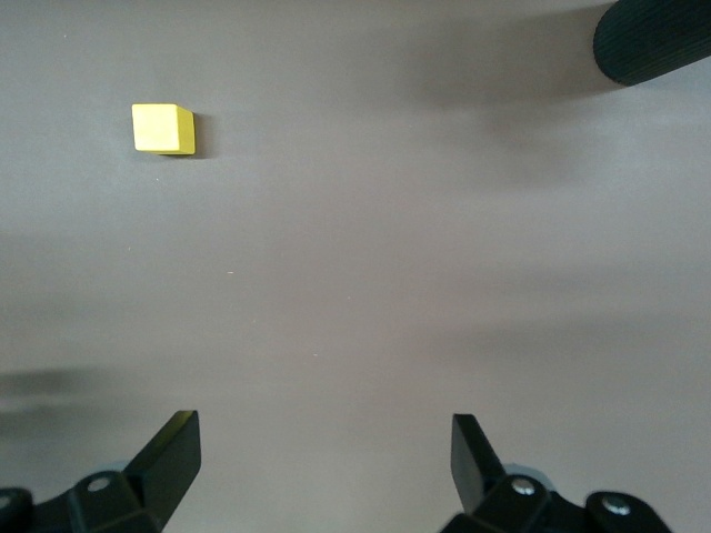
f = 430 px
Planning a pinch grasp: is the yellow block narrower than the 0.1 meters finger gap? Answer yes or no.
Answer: yes
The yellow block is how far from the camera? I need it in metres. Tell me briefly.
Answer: Approximately 0.466 meters.
